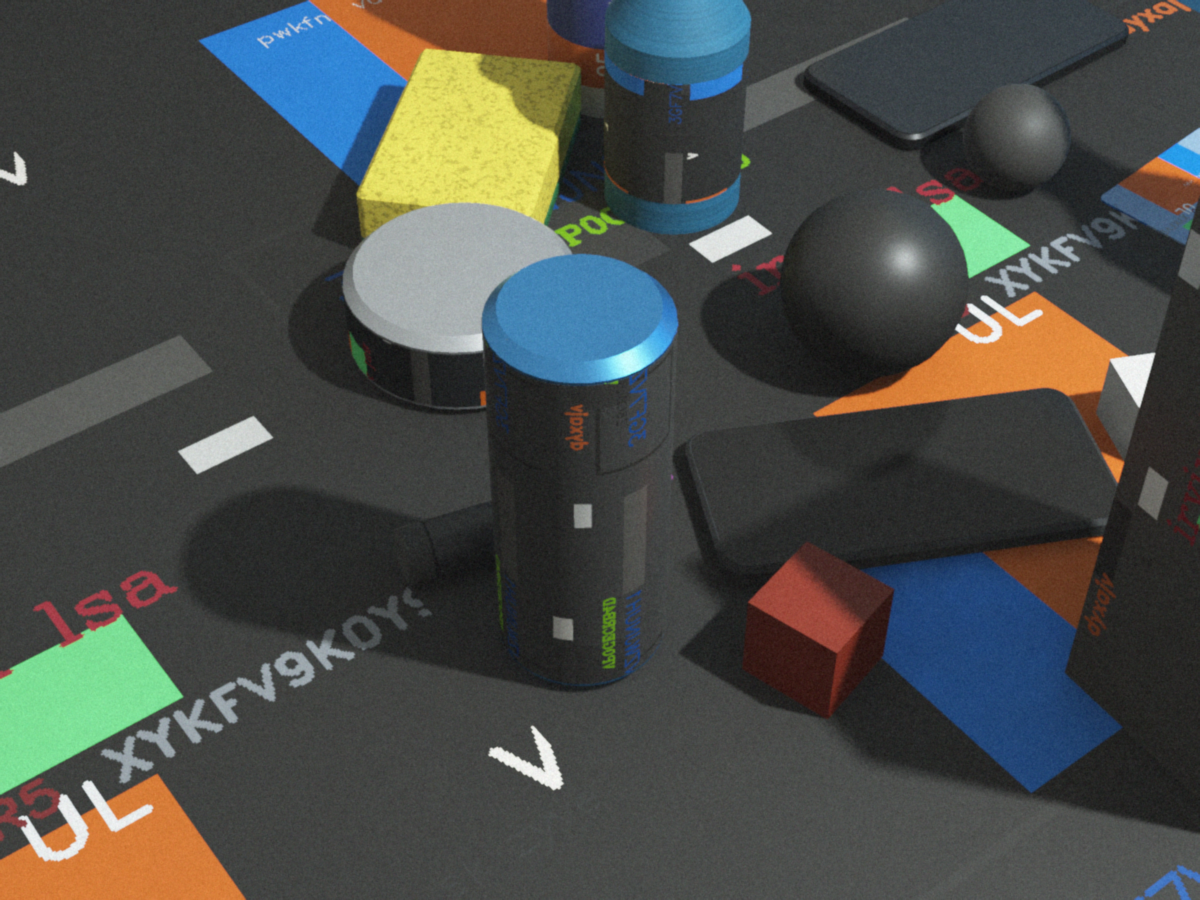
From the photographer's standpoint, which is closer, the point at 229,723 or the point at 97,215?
the point at 229,723

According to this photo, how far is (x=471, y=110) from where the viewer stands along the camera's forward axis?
0.745 m

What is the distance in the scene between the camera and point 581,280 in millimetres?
501

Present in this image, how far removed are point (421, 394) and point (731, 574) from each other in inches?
5.27

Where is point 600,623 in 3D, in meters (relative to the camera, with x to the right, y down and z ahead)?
(0.000, 0.052, 0.546)

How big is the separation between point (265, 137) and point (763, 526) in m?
0.307

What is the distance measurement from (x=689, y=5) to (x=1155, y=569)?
0.281 m

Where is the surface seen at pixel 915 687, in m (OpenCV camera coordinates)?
(0.098, 0.074, 0.570)

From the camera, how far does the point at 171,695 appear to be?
0.568 meters

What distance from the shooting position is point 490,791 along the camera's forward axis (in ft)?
1.780

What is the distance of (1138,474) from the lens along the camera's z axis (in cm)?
50.6

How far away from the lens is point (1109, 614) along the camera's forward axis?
1.778 feet

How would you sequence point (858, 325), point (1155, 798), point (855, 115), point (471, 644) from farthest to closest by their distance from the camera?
point (855, 115)
point (858, 325)
point (471, 644)
point (1155, 798)

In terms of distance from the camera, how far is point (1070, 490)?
620 millimetres

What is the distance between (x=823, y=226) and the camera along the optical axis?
2.098 ft

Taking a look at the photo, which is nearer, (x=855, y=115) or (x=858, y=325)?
(x=858, y=325)

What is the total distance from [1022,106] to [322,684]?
363mm

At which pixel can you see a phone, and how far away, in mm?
[901,482], 623 mm
